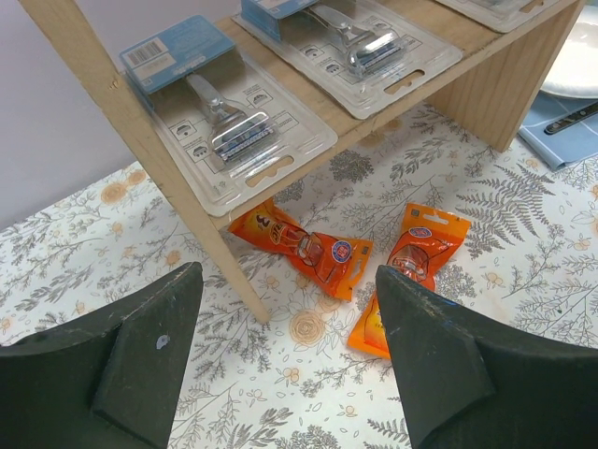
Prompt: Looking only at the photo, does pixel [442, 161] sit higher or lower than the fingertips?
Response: higher

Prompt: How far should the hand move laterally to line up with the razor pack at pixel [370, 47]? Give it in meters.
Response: 0.059 right

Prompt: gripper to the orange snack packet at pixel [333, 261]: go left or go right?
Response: right

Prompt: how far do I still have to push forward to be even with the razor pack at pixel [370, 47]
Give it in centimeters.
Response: 19.6

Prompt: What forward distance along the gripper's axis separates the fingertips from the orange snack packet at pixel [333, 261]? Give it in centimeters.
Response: 15.1

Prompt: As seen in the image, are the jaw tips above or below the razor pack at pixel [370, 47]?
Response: below

